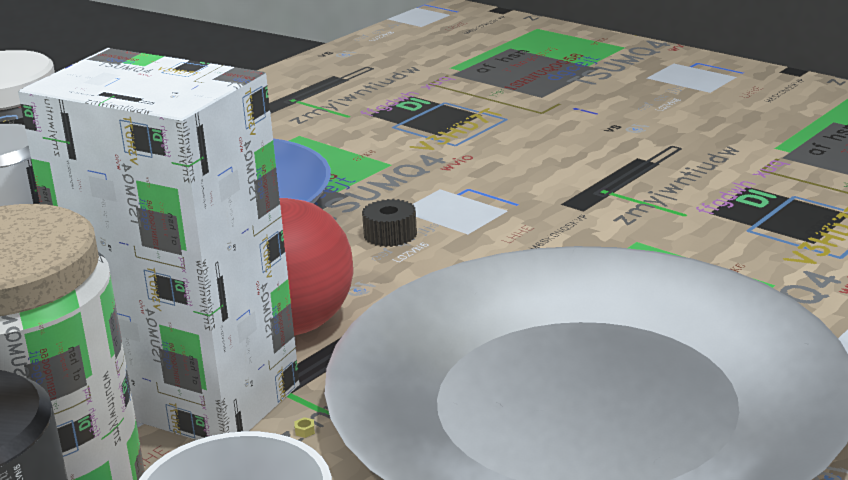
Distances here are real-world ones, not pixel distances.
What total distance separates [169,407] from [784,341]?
1.042 feet

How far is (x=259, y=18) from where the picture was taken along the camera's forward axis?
12.482 feet

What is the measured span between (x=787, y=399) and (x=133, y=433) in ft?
1.03

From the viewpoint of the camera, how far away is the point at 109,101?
61.0cm

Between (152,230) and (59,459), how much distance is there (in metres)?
0.14

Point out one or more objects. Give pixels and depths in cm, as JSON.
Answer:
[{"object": "plate", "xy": [589, 373], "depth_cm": 70.6}, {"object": "gear", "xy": [389, 222], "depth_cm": 84.6}]

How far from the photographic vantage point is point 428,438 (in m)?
0.66

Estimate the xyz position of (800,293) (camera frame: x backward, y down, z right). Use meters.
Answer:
(-0.777, 0.031, 0.217)

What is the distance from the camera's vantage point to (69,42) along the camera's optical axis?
12.513ft

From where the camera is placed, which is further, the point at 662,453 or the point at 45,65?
the point at 45,65

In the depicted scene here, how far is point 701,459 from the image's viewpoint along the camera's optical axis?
636 mm

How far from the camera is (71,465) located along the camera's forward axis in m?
0.58

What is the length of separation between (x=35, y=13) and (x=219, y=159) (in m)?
3.69

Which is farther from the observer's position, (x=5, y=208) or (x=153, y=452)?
(x=153, y=452)

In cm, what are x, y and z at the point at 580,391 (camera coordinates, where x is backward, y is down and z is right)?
(-69.2, 7.8, 8.0)

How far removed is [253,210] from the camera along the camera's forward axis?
648mm

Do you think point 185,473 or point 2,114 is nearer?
point 185,473

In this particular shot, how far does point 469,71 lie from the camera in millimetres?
1132
